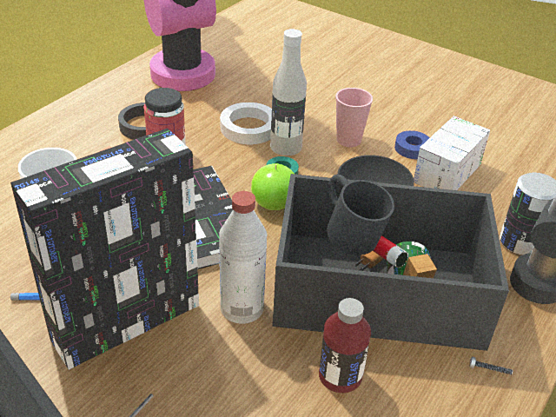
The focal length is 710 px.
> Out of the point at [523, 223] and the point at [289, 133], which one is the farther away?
The point at [289, 133] is further away.
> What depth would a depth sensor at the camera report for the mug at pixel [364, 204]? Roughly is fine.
I'd say 41 inches.
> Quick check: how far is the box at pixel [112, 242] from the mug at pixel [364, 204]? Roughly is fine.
Close to 15 inches.
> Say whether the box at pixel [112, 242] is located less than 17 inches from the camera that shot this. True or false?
false
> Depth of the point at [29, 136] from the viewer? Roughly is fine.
Approximately 53 inches.
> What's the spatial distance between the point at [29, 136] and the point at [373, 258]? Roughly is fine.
roughly 27 inches
